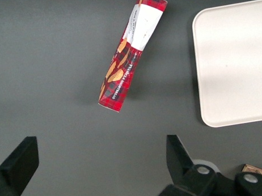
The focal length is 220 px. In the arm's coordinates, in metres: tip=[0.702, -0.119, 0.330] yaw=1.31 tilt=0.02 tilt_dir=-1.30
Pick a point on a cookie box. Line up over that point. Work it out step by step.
Cookie box: at (129, 56)
Spot straight below the gripper: (112, 69)
Gap right in the image ≈ 0.032 m
Gap up in the image ≈ 0.034 m
Image right, in the arm's axes = (cos(yaw), sin(yaw)) = (cos(1.31), sin(1.31)) = (0.258, 0.966)
Image up, in the arm's axes = (-sin(yaw), cos(yaw)) = (-0.966, 0.258)
Move = gap right × image right + gap up × image up = 0.032 × (0.258, 0.966) + 0.034 × (-0.966, 0.258) = (-0.025, 0.040) m
Target = tip + move = (0.702, -0.119) + (-0.025, 0.040) = (0.677, -0.079) m
Length of the move = √((-0.025)² + 0.040²) = 0.047 m
Lined up before moving (within 0.02 m)? 0.047 ≥ 0.02, so no
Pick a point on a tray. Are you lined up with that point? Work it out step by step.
Tray: at (251, 58)
Spot straight below the gripper: (112, 69)
Gap right in the image ≈ 0.300 m
Gap up in the image ≈ 0.014 m
Image right, in the arm's axes = (cos(yaw), sin(yaw)) = (cos(1.31), sin(1.31)) = (0.258, 0.966)
Image up, in the arm's axes = (-sin(yaw), cos(yaw)) = (-0.966, 0.258)
Move = gap right × image right + gap up × image up = 0.300 × (0.258, 0.966) + 0.014 × (-0.966, 0.258) = (0.064, 0.293) m
Target = tip + move = (0.702, -0.119) + (0.064, 0.293) = (0.766, 0.174) m
Length of the move = √(0.064² + 0.293²) = 0.300 m
Lined up (within 0.02 m)? 0.300 ≥ 0.02, so no
